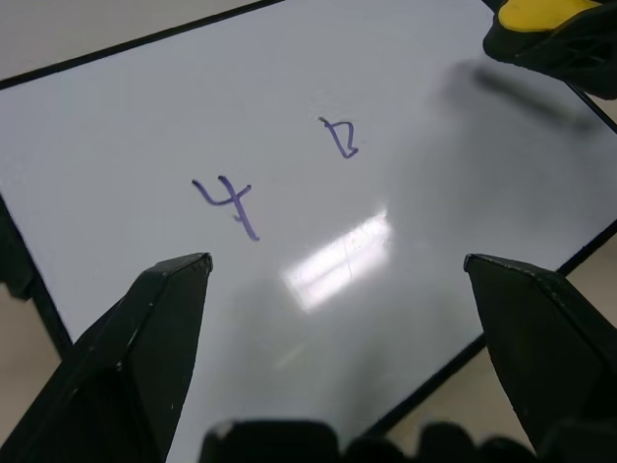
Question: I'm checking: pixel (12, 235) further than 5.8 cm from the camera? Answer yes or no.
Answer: yes

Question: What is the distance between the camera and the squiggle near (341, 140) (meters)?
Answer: around 0.175 m

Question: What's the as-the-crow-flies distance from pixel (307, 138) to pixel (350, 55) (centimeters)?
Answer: around 5.9 cm

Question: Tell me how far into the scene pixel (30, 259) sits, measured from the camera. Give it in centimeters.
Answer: around 13.1 cm

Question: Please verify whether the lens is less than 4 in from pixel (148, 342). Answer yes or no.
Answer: yes

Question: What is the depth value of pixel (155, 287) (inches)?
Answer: around 2.9 in

